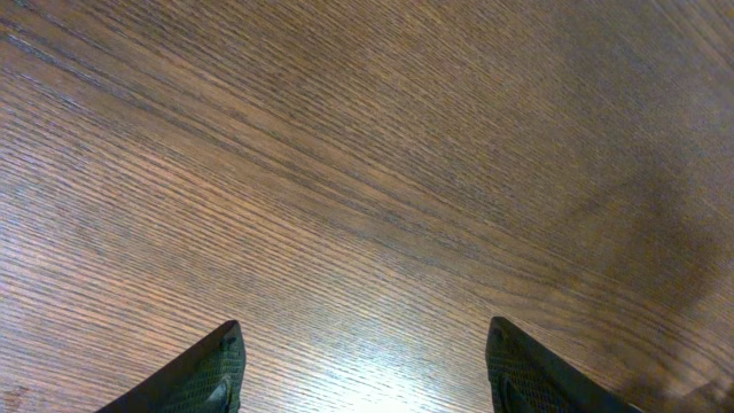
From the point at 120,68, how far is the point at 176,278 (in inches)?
3.04

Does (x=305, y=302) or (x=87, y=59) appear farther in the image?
(x=305, y=302)

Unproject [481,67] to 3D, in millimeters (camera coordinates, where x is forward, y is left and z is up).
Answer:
(164, -50, 62)

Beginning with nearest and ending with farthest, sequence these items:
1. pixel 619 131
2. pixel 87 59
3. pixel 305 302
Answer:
pixel 87 59 → pixel 305 302 → pixel 619 131

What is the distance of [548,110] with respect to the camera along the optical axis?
177 mm

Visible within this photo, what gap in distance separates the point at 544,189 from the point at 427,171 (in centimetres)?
6.4

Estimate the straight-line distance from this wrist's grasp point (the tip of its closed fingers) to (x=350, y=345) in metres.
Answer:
0.08

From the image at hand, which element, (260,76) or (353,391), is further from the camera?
(353,391)

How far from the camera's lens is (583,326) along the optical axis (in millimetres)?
206

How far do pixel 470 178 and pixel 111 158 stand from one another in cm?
14.3

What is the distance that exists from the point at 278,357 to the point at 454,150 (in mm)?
118

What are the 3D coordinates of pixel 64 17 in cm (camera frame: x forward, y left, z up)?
(12.0, 9.9, 6.2)

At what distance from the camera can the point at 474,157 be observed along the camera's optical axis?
170 millimetres

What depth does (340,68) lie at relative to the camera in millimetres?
147

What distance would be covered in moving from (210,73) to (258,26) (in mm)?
25

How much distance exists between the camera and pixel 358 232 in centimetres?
16.0

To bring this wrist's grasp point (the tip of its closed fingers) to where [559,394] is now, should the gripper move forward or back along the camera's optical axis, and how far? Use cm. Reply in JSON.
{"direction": "back", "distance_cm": 3.4}

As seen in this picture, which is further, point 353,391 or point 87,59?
point 353,391

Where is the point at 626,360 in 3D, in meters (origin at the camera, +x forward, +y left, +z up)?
(0.221, -0.155, -0.092)

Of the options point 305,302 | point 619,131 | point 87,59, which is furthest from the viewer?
point 619,131

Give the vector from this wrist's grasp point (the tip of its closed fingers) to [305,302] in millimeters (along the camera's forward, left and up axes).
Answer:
(63, 26, -7)

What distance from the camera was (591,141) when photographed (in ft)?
0.61

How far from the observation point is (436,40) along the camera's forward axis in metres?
0.16

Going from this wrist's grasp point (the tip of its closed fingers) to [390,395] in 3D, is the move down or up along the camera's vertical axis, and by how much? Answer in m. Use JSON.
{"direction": "down", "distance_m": 0.056}

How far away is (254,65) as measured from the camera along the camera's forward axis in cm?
13.8

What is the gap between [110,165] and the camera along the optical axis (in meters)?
0.13

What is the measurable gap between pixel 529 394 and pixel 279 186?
0.11 meters
